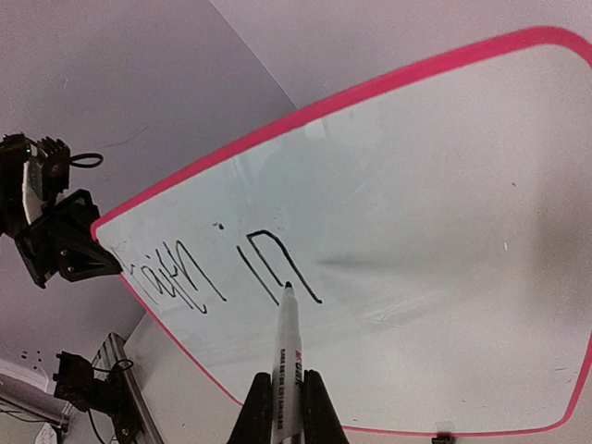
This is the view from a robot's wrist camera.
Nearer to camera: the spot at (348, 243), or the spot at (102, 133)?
The spot at (348, 243).

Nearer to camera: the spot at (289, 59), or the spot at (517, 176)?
The spot at (517, 176).

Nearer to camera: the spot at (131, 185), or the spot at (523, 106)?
The spot at (523, 106).

